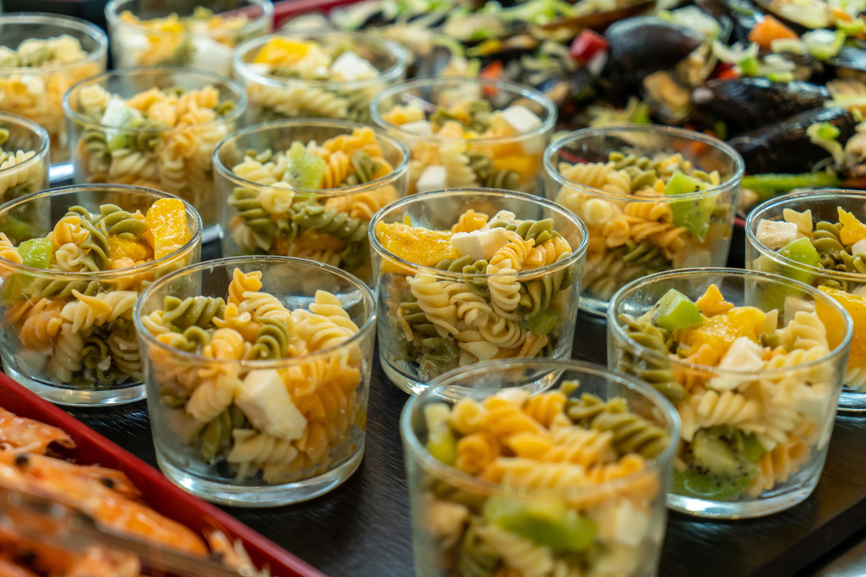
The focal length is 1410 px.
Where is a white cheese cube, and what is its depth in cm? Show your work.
Pixel: (270, 405)
Edges: (246, 377), (298, 437)
Span in the image = √((298 - 246)² + (437 - 377)²) = 79 px
Actual span ≈ 2.5 cm
Depth = focal length · actual span / span in the image = 1410 · 2.5 / 79 = 44.6 cm
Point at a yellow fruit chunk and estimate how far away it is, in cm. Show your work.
Pixel: (416, 244)
Edges: (376, 235), (459, 253)
Span in the image = √((459 - 376)² + (253 - 235)²) = 85 px
Actual span ≈ 3.1 cm
Depth = focal length · actual span / span in the image = 1410 · 3.1 / 85 = 51.4 cm
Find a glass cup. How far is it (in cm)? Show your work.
Pixel: (746, 400)
Edges: (688, 270), (789, 507)
Span in the image = √((789 - 688)² + (507 - 270)²) = 258 px
Actual span ≈ 8.3 cm
Depth = focal length · actual span / span in the image = 1410 · 8.3 / 258 = 45.4 cm
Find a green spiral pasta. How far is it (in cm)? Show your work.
Pixel: (330, 222)
Edges: (295, 212), (366, 234)
Span in the image = √((366 - 295)² + (234 - 212)²) = 74 px
Actual span ≈ 3.0 cm
Depth = focal length · actual span / span in the image = 1410 · 3.0 / 74 = 57.2 cm
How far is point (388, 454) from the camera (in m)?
0.499
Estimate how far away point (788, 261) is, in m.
0.518
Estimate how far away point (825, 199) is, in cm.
56.6
